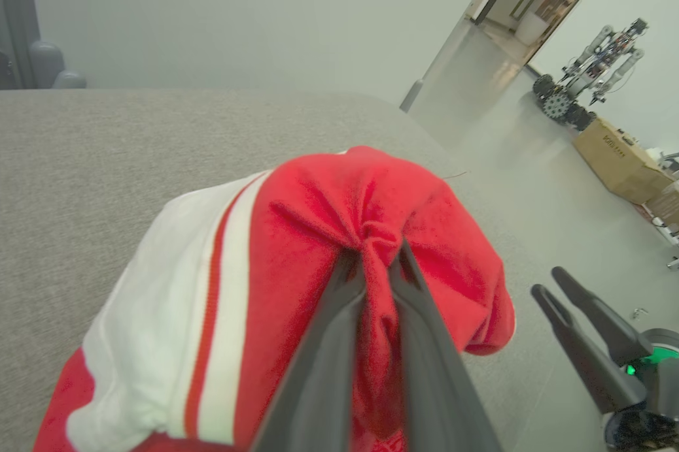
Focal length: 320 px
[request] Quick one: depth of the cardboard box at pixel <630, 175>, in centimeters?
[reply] 196.7 cm
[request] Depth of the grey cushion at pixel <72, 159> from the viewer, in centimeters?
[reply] 20.9 cm
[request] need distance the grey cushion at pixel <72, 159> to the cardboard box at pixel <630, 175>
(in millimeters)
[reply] 2575 mm
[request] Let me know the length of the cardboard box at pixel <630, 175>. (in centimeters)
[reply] 65.1 cm
